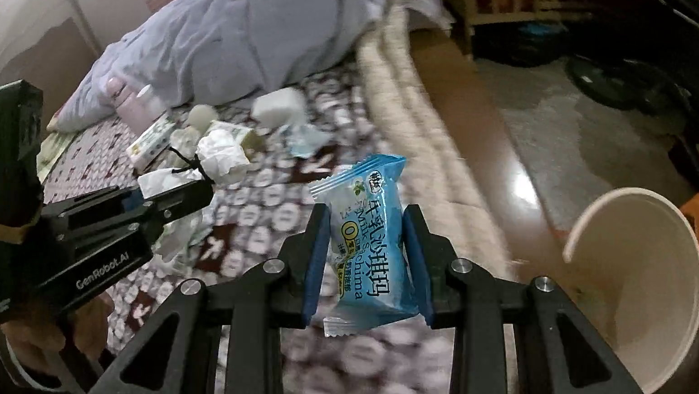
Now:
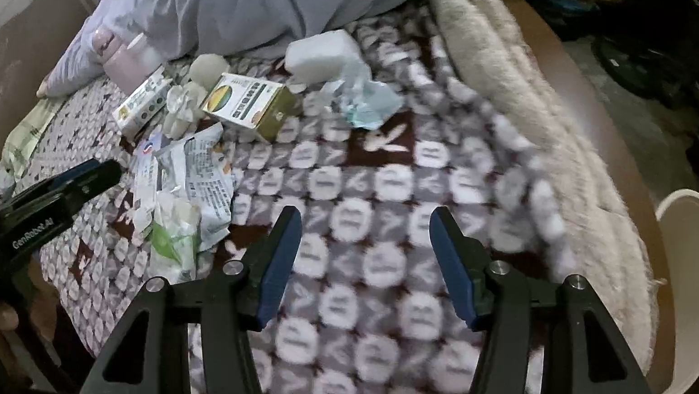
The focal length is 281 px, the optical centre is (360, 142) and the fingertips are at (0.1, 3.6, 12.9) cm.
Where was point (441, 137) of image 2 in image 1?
[354, 161]
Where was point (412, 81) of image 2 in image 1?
[336, 121]
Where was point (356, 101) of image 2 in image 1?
[296, 139]
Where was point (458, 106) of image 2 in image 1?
[364, 137]
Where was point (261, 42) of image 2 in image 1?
[240, 96]
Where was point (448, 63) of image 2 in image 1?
[362, 106]
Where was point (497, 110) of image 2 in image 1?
[382, 137]
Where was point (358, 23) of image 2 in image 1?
[308, 79]
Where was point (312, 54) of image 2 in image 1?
[269, 107]
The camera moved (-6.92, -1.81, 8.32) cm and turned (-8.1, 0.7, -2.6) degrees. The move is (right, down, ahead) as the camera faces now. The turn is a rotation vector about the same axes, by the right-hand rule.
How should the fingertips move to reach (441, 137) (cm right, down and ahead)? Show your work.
In image 1: (354, 161)
Lens distortion: small
Without the rotation = (354, 161) rotated by (8.1, -0.7, 2.6) degrees = (351, 121)
Shift in x = 351 - 441 = -90 px
Pixels from centre = 351 - 360 = -9 px
Depth = (focal length * move right - pixels from centre * move ahead) / shift = (281 * (-6.92) - (-9) * 8.32) / (-90) = (-1944.52 - (-74.88)) / (-90) = -1869.64 / (-90) = 20.8 cm
Right of the camera: about 6.2 cm
Down from the camera: about -0.4 cm
From the fingertips = (right, down, depth) - fingertips = (6.2, -0.4, 20.8) - (0.1, 3.6, 12.9) = (6.1, -4.0, 7.9) cm
Between the fingers? no
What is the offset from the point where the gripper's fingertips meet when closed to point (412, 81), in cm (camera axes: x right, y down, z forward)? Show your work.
In image 1: (336, 121)
Lens distortion: small
Without the rotation = (336, 121) rotated by (8.1, -0.7, 2.6) degrees = (334, 79)
Shift in x = 334 - 412 = -78 px
Pixels from centre = 334 - 360 = -26 px
Depth = (focal length * move right - pixels from centre * move ahead) / shift = (281 * (-6.92) - (-26) * 8.32) / (-78) = (-1944.52 - (-216.32)) / (-78) = -1728.2 / (-78) = 22.2 cm
Right of the camera: about 4.2 cm
Down from the camera: about -5.0 cm
From the fingertips = (right, down, depth) - fingertips = (4.2, -5.0, 22.2) - (0.1, 3.6, 12.9) = (4.1, -8.6, 9.3) cm
Between the fingers? no
